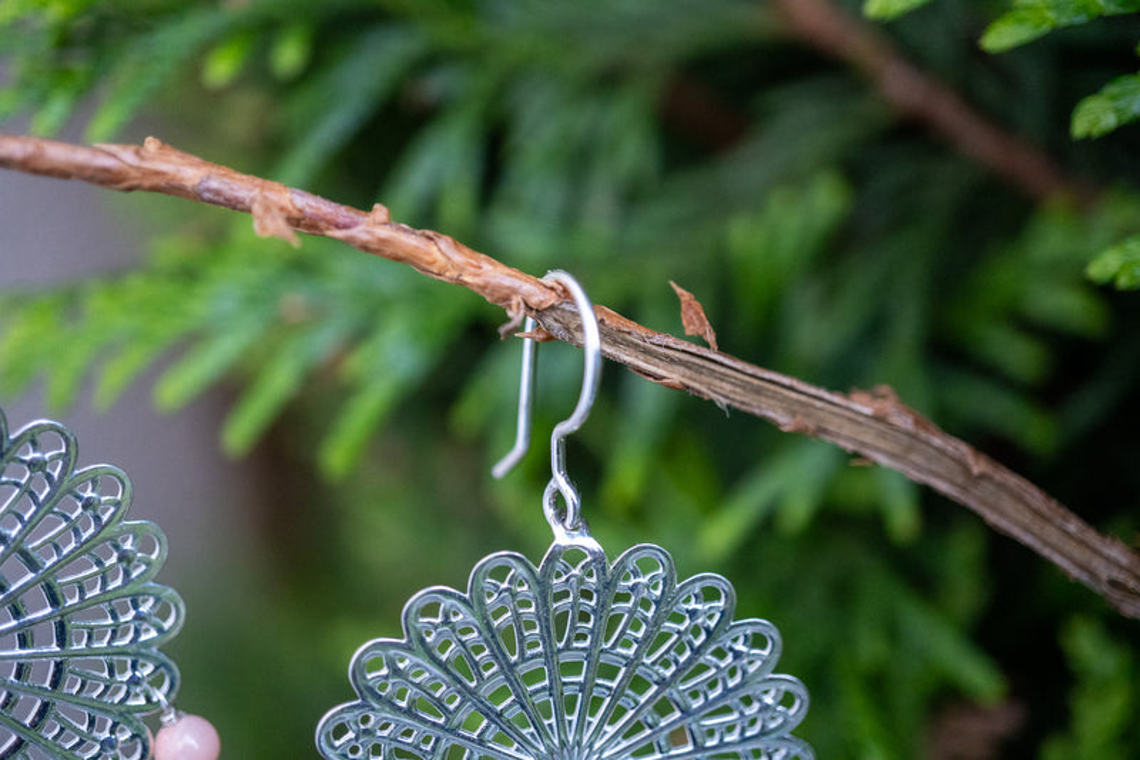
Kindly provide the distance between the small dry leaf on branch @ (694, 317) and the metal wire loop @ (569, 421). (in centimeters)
1.2
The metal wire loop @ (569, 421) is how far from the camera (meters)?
0.104
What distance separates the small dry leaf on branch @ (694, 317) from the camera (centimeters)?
10.4
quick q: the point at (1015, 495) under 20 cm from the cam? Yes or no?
Yes.
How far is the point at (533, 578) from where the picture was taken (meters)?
0.105
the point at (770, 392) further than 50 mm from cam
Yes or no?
Yes.
